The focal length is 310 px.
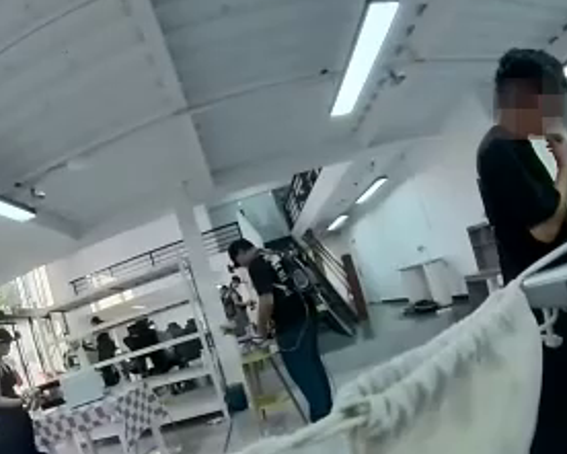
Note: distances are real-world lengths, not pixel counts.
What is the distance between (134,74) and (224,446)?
303.0 cm

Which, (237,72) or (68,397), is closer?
(68,397)

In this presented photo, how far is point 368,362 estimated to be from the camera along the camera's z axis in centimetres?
379.9

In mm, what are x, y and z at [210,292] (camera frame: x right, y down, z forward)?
(-878, 777, 3637)

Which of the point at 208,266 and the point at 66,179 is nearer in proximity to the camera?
the point at 66,179

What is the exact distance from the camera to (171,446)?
2.343 meters

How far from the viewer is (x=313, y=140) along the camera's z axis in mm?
4106

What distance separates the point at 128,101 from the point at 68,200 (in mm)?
1506

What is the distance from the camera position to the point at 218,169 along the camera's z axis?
154.08 inches

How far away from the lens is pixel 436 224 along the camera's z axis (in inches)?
196.50

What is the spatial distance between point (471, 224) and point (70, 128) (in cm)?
480.9

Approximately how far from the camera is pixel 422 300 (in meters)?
4.976

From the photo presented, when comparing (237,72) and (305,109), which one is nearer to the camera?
(237,72)

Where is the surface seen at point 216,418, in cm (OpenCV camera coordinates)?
(-70.2, 211.2, 294.1)

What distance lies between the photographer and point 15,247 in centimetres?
316.5

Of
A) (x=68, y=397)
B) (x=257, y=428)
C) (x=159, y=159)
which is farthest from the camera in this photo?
(x=159, y=159)

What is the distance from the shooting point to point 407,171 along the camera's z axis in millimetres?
5378

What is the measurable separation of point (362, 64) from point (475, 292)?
329.5cm

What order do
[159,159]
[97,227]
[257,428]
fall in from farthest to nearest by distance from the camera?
[97,227] > [159,159] > [257,428]

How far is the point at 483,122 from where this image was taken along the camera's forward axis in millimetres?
3792

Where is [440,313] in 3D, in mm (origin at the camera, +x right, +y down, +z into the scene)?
(2275, 1105, 4208)

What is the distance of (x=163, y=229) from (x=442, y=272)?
444.1 cm

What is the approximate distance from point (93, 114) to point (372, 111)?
2.878 m
